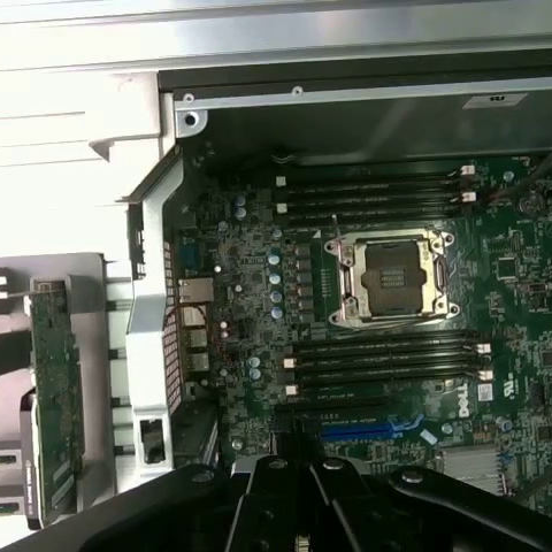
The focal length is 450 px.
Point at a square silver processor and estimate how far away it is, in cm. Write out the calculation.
Pixel: (392, 273)
Endpoints: (339, 282), (446, 275)
Span in pixels = √((446 - 339)² + (282 - 275)²) = 107 px
Physical span ≈ 8.3 cm
Depth = focal length · physical span / span in pixels = 450 · 8.3 / 107 = 34.9 cm
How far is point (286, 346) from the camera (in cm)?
35.2
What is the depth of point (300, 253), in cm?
34.8
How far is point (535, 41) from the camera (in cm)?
36.9
